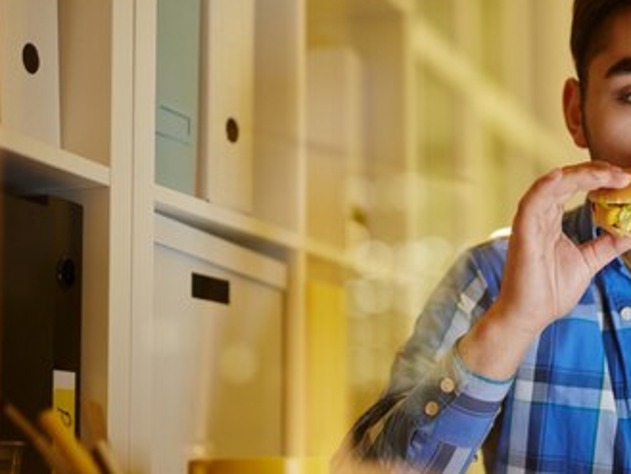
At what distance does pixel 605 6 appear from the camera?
5.18 ft

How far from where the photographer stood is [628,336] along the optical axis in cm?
148

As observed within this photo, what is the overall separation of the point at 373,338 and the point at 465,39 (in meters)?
0.98

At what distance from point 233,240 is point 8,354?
19.7 inches

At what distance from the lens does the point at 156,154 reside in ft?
4.70

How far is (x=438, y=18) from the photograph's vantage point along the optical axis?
8.87 ft

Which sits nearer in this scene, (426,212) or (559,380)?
(559,380)

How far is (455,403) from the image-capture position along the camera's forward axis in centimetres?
129

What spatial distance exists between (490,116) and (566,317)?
1.32 meters

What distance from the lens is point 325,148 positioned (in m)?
1.88

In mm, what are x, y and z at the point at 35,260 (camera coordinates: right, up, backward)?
(-278, -23, -1227)

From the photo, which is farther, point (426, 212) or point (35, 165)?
point (426, 212)

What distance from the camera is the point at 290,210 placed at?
1709 mm

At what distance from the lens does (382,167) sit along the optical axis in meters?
2.06

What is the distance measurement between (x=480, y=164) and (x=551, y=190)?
1.34 metres

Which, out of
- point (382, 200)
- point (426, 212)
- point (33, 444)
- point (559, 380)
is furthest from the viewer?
point (426, 212)

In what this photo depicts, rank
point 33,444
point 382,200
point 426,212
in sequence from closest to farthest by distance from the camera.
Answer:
point 33,444, point 382,200, point 426,212

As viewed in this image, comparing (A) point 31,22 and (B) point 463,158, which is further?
(B) point 463,158

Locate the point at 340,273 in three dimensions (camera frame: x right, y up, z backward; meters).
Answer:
(0.04, -0.06, -1.92)

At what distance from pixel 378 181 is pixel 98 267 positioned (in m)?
0.85

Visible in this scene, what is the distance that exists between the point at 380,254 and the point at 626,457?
0.75 meters

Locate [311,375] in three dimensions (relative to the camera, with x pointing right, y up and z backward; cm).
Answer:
(-1, -21, -180)

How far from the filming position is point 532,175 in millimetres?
2870
